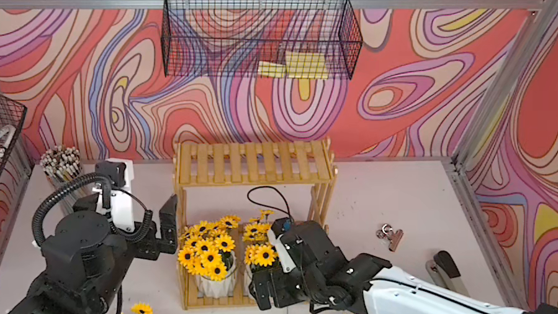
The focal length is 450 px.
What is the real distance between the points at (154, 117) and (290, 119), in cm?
35.2
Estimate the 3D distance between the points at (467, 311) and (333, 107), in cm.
74.0
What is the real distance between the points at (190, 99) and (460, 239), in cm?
72.9
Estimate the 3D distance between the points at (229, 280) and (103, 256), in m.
0.46
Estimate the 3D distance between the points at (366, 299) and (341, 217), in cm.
53.2
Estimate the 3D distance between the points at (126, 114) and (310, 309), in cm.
69.1
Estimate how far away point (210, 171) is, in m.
0.83
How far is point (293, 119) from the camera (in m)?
1.18
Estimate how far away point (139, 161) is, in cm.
125.9
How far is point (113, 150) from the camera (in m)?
1.23
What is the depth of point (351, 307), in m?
0.62
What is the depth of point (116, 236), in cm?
57.3
